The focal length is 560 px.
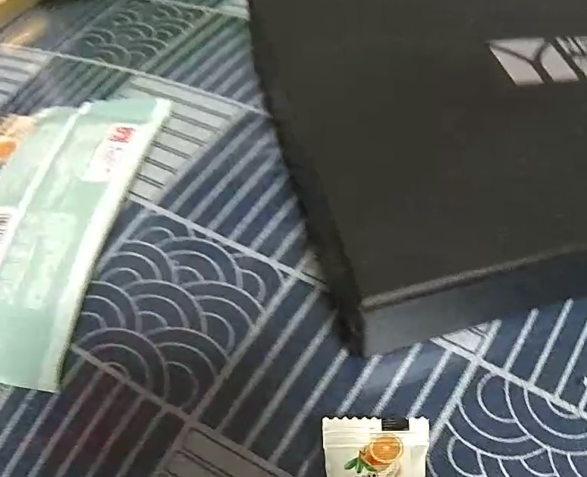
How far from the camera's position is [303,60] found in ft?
0.768

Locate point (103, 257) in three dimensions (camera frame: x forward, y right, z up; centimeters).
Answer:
(23.3, -8.1, -0.5)

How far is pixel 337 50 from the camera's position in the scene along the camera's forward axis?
237 mm

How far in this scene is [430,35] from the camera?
0.791 feet

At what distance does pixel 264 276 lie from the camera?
0.721 feet

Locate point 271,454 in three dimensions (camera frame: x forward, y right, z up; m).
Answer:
(0.180, -0.008, -0.071)

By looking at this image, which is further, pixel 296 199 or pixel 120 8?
pixel 120 8

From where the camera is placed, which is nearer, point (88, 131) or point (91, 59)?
point (88, 131)

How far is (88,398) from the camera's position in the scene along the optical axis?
19.8 centimetres

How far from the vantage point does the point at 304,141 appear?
8.13 inches

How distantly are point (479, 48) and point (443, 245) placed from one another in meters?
0.111

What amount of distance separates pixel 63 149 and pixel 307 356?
159 mm

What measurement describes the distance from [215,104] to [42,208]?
9.7cm

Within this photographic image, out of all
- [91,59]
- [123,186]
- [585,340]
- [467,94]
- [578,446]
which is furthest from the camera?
[91,59]

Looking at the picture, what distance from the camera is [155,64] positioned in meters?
0.306

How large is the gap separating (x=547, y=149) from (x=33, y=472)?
0.746 feet

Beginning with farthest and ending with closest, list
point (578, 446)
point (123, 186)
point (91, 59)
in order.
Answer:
point (91, 59) → point (123, 186) → point (578, 446)

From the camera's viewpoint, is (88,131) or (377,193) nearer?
(377,193)

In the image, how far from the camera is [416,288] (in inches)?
6.68

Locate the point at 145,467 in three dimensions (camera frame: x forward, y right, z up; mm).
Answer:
(181, -54, -76)

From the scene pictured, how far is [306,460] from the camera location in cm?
17.8

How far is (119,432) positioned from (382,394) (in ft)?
0.314

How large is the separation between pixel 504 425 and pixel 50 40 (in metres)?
0.351
